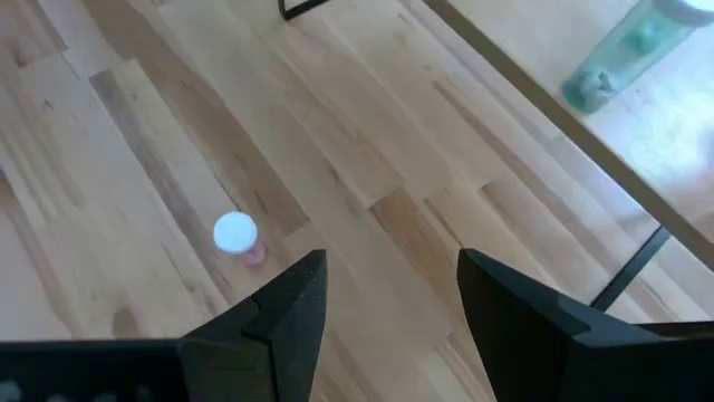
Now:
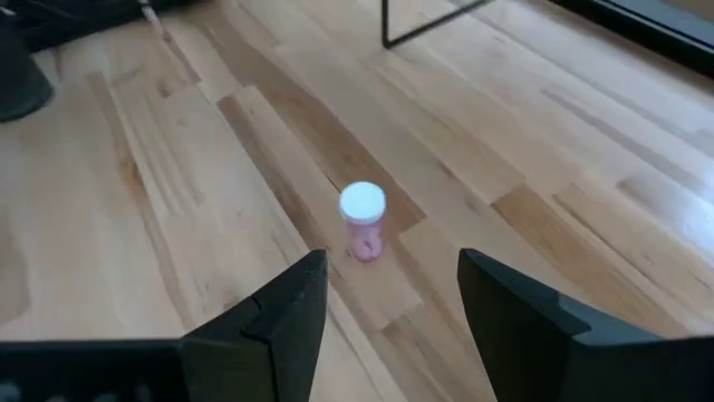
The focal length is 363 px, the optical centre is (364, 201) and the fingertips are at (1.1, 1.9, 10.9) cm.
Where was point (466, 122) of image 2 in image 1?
[358, 117]
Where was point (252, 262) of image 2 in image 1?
[140, 272]
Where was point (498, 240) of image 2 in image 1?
[370, 243]
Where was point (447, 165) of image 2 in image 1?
[335, 167]
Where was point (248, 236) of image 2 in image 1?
[134, 243]
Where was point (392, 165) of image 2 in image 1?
[281, 165]
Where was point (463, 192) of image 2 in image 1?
[346, 195]
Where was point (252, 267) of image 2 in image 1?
[141, 276]
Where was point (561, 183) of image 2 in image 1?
[435, 188]
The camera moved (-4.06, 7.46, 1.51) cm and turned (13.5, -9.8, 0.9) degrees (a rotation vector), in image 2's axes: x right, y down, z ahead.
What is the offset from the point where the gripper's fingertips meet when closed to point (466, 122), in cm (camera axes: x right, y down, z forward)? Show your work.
Match in image 1: (358, 117)
Lens distortion: small
With the camera's turn undone = (358, 117) rotated by (-13.5, 9.8, -0.9) degrees = (420, 203)
Disparity in y = 203 - 122 = 81 px
Pixels from centre = 203 - 201 = 2 px
Depth = (focal length × move down - pixels from centre × move ahead) / disparity = (363 × 7.46 - 2 × 1.51) / 81 = (2707.98 - 3.02) / 81 = 2704.96 / 81 = 33.4 cm
Right of the camera = (x - centre x) × depth / focal length = (466 - 364) × 33.4 / 363 = 9.4 cm
Down from the camera = (y - centre y) × depth / focal length = (122 - 201) × 33.4 / 363 = -7.3 cm
From the fingertips = (right, down, depth) - fingertips = (9.4, -7.3, 33.4) - (1.1, 1.9, 10.9) = (8.3, -9.2, 22.5) cm
If I closed now, would that point be between the fingertips? no
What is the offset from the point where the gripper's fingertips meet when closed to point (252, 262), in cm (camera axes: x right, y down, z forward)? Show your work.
Match in image 1: (140, 272)
Lens distortion: small
With the camera's turn undone = (140, 272) rotated by (-13.5, 9.8, -0.9) degrees = (207, 359)
Disparity in y = 359 - 262 = 97 px
Pixels from centre = 359 - 201 = 158 px
Depth = (focal length × move down - pixels from centre × move ahead) / disparity = (363 × 7.46 - 158 × 1.51) / 97 = (2707.98 - 238.58) / 97 = 2469.4 / 97 = 25.5 cm
Right of the camera = (x - centre x) × depth / focal length = (252 - 364) × 25.5 / 363 = -7.9 cm
Down from the camera = (y - centre y) × depth / focal length = (262 - 201) × 25.5 / 363 = 4.3 cm
From the fingertips = (right, down, depth) - fingertips = (-7.9, 4.3, 25.5) - (1.1, 1.9, 10.9) = (-9.0, 2.4, 14.6) cm
If I closed now, would that point be between the fingertips? no
